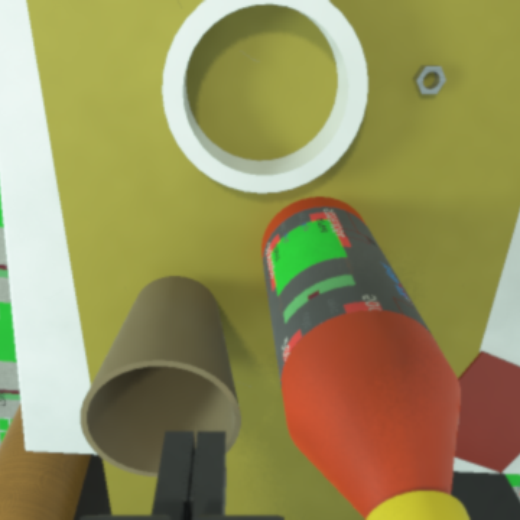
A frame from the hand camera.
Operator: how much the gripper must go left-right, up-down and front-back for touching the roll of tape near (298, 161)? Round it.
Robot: Right by 4 cm; up by 1 cm; forward by 17 cm
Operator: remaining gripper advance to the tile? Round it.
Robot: Approx. 18 cm
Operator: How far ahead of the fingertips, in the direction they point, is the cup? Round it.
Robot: Approx. 14 cm
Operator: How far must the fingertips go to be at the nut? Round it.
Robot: Approx. 22 cm
